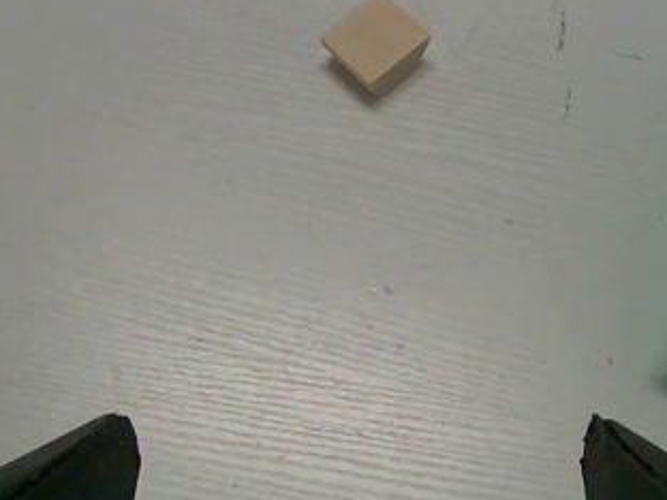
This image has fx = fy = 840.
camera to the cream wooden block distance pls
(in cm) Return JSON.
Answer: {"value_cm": 34.1}
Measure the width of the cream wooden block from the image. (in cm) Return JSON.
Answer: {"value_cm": 3.4}
